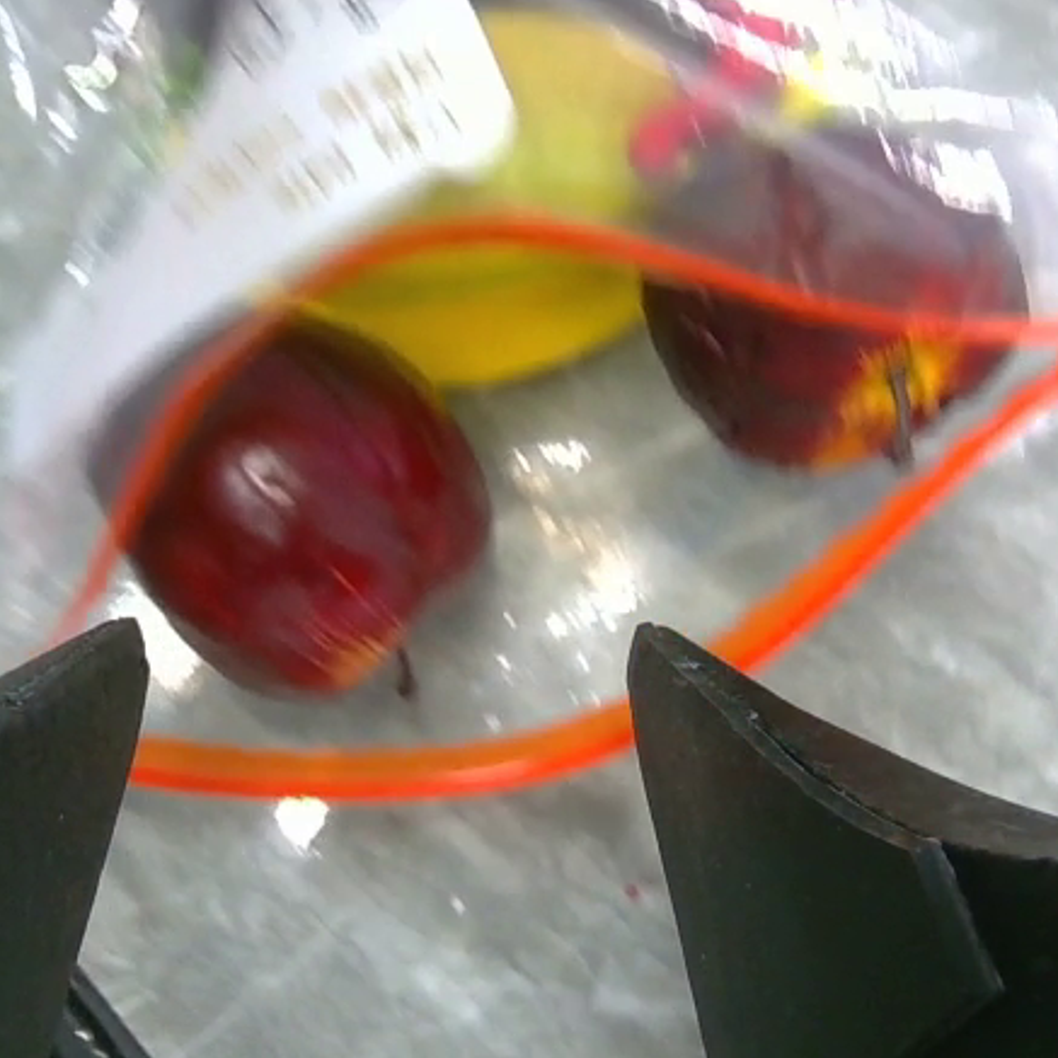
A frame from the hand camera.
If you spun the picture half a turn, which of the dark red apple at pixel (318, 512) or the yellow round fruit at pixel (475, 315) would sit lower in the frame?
The yellow round fruit.
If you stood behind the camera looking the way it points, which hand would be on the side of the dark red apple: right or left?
Left.
